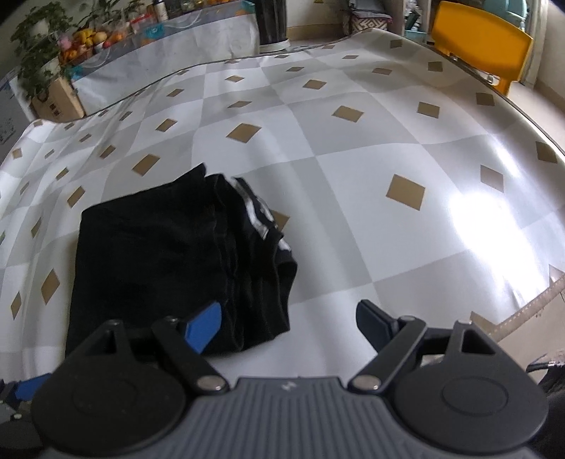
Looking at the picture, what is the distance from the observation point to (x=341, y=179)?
0.306 meters

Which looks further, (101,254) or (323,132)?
(323,132)

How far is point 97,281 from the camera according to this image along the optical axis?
0.245 m

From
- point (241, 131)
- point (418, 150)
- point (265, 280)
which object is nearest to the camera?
point (265, 280)

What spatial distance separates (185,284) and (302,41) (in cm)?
199.9

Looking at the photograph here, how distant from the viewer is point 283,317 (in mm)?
206

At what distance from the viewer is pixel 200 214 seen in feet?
0.880

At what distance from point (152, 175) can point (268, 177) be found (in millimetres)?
187

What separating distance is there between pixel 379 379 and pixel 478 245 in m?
0.266

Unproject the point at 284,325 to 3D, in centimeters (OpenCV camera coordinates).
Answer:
(-0.3, 6.5, 20.3)

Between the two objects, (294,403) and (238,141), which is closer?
(294,403)

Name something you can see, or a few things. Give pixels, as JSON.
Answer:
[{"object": "cardboard box", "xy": [58, 101]}, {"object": "yellow chair", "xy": [480, 46]}, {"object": "leafy plant", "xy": [42, 45]}]

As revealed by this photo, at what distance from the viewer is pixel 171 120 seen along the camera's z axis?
1.667 feet

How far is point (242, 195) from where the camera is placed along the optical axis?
273 mm

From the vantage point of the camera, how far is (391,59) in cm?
56.5

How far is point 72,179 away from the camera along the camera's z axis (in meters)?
0.441

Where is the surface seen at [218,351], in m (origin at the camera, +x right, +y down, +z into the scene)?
(-0.056, 0.086, 0.193)

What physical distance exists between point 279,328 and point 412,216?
0.185 m
